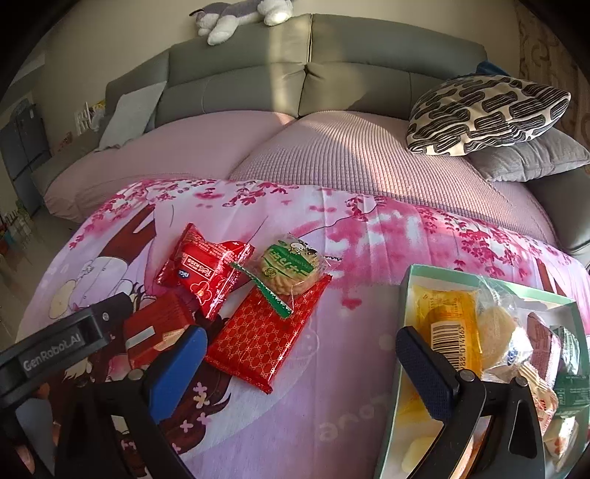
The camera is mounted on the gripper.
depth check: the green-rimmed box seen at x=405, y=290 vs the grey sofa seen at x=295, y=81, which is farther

The grey sofa.

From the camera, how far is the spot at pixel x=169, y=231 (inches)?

9.7 inches.

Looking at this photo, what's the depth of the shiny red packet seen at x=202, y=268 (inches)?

7.0 inches.

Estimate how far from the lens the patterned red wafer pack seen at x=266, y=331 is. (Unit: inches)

6.5 inches.

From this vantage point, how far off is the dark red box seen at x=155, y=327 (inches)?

5.9 inches.

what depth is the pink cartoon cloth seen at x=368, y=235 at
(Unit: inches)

9.3 inches.

